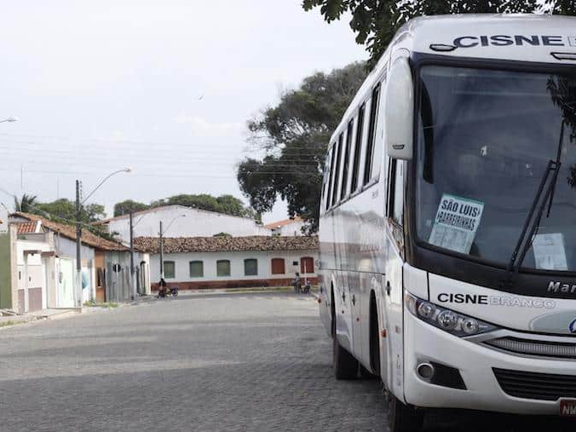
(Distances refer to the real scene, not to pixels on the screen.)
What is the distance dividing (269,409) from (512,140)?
13.7ft

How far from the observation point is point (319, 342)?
1952 centimetres

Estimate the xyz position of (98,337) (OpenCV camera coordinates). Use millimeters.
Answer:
(-4340, 2789, 24420)

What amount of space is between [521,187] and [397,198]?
2.82ft

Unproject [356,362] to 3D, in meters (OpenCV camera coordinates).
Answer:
(0.80, 1.71, 12.50)

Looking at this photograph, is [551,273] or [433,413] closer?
[551,273]

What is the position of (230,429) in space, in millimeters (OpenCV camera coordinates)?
(-479, 1781, 8889)

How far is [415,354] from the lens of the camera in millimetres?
6843

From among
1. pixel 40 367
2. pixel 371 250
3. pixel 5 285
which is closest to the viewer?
pixel 371 250

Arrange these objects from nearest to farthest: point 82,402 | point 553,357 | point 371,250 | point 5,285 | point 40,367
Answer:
point 553,357
point 371,250
point 82,402
point 40,367
point 5,285

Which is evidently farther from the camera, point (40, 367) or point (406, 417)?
point (40, 367)

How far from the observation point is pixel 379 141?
27.5 feet

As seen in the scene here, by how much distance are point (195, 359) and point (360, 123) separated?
7.58 m

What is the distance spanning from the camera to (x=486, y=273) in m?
6.77

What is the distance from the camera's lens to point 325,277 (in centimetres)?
1392

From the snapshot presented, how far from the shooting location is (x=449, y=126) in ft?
23.6

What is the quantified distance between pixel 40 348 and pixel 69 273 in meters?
38.6

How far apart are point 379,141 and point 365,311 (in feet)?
5.15

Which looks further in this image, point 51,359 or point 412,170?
point 51,359

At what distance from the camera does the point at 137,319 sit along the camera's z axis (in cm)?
3536

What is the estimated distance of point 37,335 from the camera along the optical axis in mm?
27880

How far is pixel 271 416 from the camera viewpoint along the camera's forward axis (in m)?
9.65

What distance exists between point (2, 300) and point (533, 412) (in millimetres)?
40526
